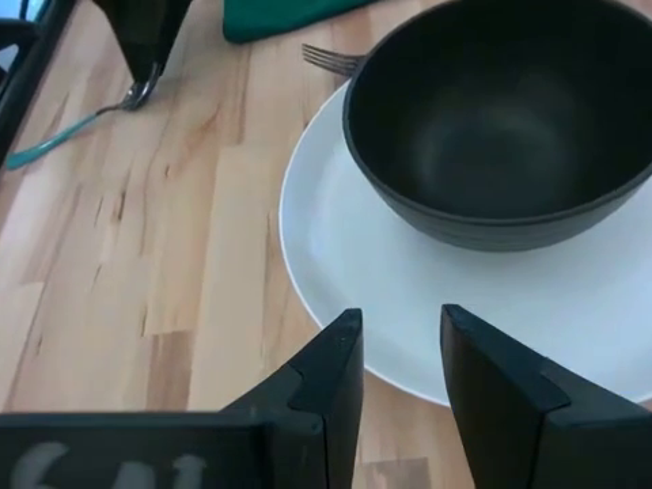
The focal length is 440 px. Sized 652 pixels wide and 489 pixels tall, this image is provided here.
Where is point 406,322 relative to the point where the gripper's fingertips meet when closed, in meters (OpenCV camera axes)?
(0.025, 0.022, 0.125)

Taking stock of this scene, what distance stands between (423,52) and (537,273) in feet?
0.45

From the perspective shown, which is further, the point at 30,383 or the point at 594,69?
the point at 30,383

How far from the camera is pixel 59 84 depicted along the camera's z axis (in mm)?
478

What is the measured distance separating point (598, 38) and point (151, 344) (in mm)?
305

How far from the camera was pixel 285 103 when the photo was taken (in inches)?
14.17

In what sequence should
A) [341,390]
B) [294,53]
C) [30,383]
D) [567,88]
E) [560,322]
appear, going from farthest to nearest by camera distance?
[294,53] → [30,383] → [567,88] → [560,322] → [341,390]

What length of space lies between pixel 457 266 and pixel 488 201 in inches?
1.62

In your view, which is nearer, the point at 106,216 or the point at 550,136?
the point at 550,136

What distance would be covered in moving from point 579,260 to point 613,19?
12.0 cm

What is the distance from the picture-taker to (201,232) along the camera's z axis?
31.6cm

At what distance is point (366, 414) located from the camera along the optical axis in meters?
0.22

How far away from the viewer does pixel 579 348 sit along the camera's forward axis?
202 mm

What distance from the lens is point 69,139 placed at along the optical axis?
422 millimetres

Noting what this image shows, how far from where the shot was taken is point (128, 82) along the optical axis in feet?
1.45

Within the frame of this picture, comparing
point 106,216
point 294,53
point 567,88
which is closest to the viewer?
point 567,88

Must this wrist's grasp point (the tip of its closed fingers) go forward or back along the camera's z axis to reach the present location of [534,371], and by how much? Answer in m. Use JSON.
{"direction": "back", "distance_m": 0.040}

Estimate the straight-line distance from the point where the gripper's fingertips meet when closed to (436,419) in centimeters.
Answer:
12.6

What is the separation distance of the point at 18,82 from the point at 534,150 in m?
0.50

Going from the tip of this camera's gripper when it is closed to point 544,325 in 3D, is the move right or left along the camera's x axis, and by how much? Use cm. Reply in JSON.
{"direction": "right", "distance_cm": 9.1}

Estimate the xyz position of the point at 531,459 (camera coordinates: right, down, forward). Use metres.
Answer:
(0.029, 0.030, 0.059)

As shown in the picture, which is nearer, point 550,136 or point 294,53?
point 550,136

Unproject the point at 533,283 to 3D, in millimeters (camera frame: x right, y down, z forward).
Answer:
(110, 21, 225)

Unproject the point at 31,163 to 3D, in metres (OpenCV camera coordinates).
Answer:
(-0.266, -0.073, 0.419)

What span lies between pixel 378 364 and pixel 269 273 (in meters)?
0.10

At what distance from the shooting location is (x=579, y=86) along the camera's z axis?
0.23 metres

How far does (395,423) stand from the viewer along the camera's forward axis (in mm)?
215
